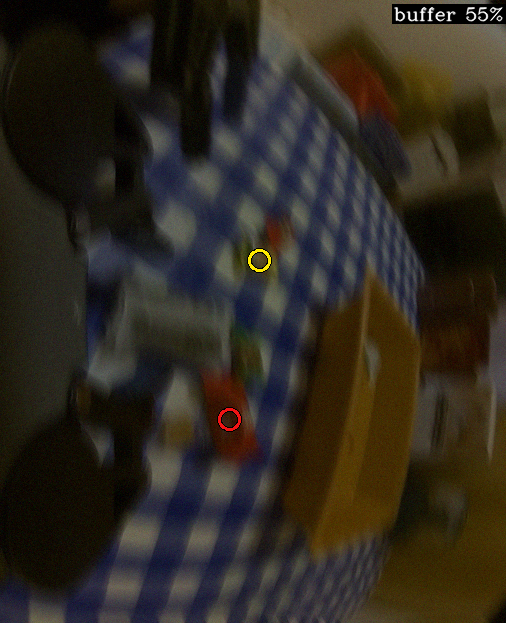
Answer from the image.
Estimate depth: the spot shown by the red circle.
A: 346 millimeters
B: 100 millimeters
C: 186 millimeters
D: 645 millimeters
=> C
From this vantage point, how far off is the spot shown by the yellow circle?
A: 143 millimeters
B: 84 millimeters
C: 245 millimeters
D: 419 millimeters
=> C
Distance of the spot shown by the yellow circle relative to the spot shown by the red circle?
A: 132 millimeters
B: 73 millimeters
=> A
